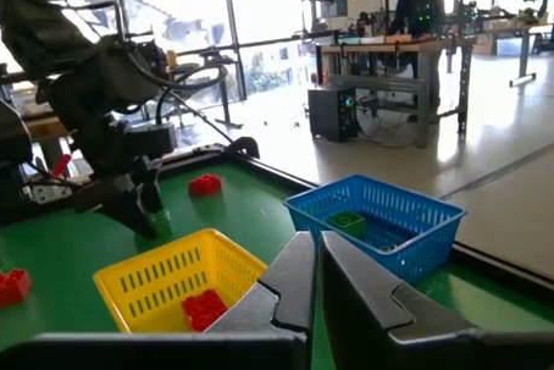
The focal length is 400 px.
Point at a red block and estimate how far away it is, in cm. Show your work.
Pixel: (9, 287)
Edges: (4, 275), (11, 305)
Size in pixels = sqrt((11 - 4)^2 + (305 - 275)^2) = 31 px
Real size: about 3.1 cm
Depth = focal length * real size / size in pixels = 400 * 3.1 / 31 = 40.0 cm
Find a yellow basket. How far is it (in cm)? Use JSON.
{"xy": [200, 263], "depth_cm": 37.8}
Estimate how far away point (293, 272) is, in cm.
7.9
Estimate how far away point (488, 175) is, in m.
2.570
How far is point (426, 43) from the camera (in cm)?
283.7
